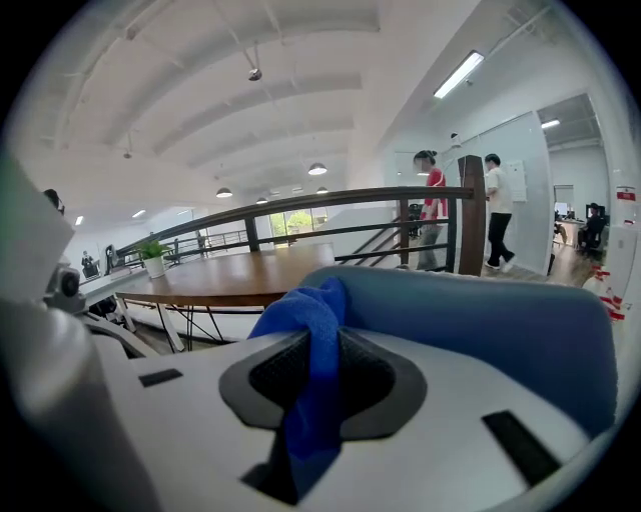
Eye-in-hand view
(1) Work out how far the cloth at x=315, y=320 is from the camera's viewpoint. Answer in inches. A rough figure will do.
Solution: Maybe 4 in.
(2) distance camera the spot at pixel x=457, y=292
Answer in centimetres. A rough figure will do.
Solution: I'd say 7 cm.
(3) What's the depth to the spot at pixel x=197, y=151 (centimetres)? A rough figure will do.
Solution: Close to 317 cm.
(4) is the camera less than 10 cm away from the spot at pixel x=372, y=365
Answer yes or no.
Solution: Yes
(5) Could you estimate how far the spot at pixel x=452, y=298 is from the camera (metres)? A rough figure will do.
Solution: Maybe 0.07 m.
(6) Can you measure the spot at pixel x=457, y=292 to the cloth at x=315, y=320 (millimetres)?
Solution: Roughly 91 mm.
